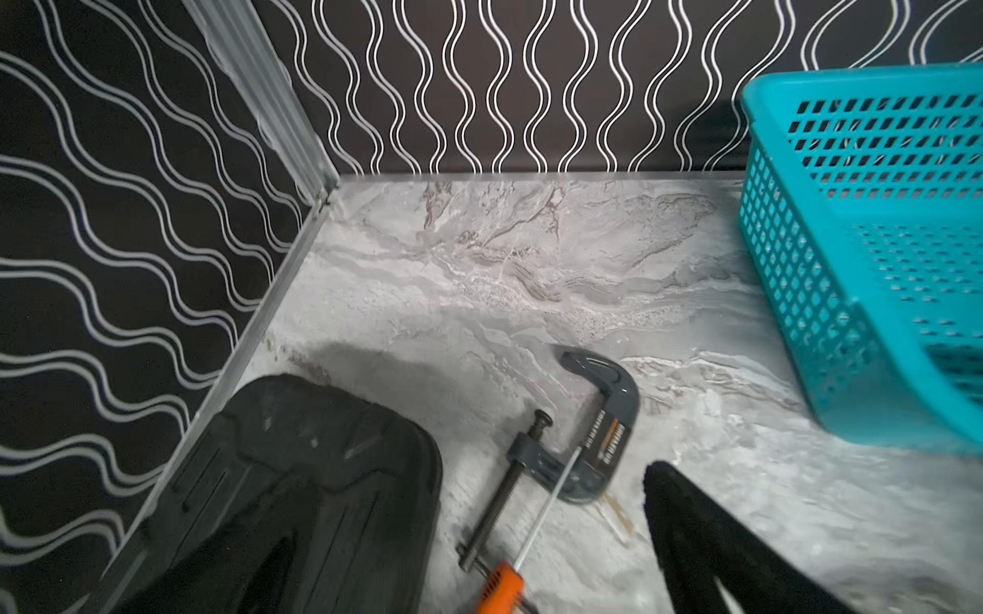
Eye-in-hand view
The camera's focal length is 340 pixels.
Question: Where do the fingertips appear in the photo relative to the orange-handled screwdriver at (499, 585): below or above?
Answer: above

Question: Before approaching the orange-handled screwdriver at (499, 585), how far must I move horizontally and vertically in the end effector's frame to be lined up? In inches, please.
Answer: 0.3 to the right, 4.6 down

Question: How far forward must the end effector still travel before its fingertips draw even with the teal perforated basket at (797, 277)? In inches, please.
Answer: 5.5

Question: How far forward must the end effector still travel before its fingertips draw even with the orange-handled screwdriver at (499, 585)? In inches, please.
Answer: 1.2

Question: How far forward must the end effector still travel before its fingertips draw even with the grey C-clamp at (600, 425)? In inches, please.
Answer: 4.1

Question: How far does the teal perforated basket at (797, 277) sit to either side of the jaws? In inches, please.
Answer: 8.0 to the right

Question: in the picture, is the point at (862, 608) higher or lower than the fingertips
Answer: lower

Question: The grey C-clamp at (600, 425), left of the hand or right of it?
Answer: right

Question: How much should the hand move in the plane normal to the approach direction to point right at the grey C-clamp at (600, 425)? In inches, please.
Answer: 3.0 to the right, 3.5 down

